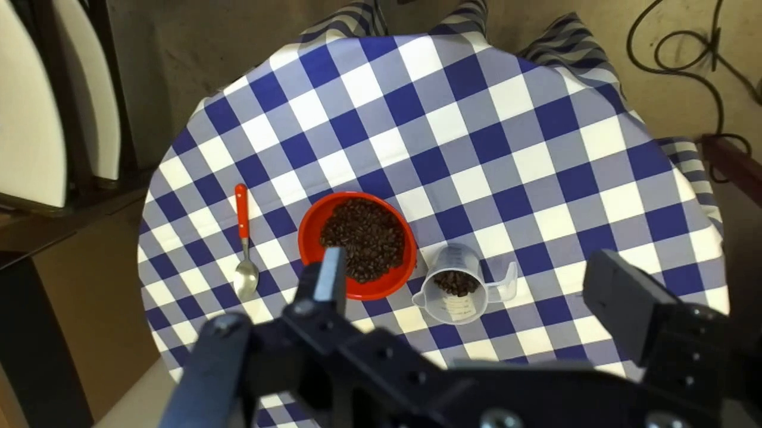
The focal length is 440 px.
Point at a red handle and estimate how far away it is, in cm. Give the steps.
Location: (241, 198)
Opposite edges: (240, 183), (243, 237)
Apparent span = sqrt((243 - 240)**2 + (237 - 183)**2) = 54 px
True span ~ 8.5 cm
Distance = focal length * true span / apparent span = 440 * 8.5 / 54 = 69.3 cm
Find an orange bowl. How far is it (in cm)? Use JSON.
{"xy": [374, 290], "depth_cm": 61.0}
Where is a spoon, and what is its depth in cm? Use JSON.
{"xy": [247, 272], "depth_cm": 69.2}
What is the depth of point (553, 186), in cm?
54.9
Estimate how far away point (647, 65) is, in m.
1.135
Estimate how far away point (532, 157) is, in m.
0.541
